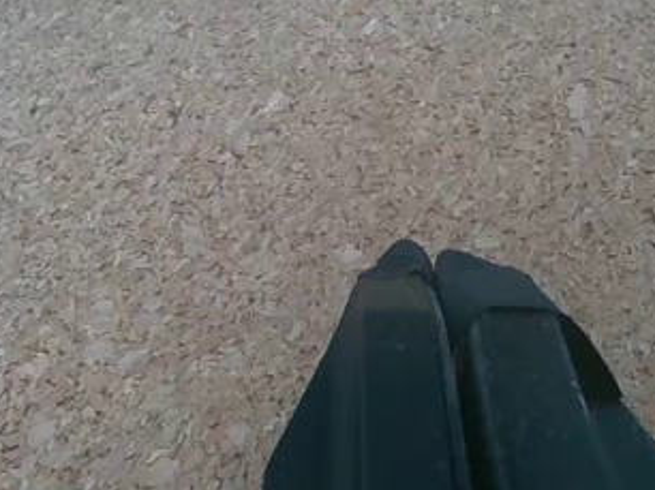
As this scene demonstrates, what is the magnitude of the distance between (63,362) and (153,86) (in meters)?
0.056

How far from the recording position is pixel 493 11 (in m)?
0.150

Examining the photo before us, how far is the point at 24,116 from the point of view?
145 mm

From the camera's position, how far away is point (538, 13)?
0.148 metres

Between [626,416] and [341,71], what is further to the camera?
[341,71]

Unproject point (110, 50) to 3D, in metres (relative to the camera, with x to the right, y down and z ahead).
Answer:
(-0.040, -0.036, 0.155)

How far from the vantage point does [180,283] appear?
11.7cm

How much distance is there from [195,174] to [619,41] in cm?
7.4

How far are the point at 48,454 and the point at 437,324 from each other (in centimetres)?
5.1

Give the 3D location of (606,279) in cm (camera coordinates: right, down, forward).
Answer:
(3.6, 0.4, 10.9)

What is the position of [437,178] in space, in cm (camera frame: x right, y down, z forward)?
(1.6, -1.0, 12.4)

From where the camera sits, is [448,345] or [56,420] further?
[56,420]

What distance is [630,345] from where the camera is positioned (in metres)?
0.102

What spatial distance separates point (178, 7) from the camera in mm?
162

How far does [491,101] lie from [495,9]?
2.6cm

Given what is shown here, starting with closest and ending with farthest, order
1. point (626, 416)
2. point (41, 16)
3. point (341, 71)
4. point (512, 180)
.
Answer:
1. point (626, 416)
2. point (512, 180)
3. point (341, 71)
4. point (41, 16)

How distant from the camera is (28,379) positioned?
11.0 centimetres

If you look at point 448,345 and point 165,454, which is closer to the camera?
point 448,345

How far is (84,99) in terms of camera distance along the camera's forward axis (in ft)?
0.480

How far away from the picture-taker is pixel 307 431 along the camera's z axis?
0.250 ft

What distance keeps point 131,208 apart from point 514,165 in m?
0.057

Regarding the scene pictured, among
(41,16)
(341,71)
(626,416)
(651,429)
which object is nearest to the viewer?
(626,416)

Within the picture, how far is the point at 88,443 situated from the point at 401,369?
0.154 ft
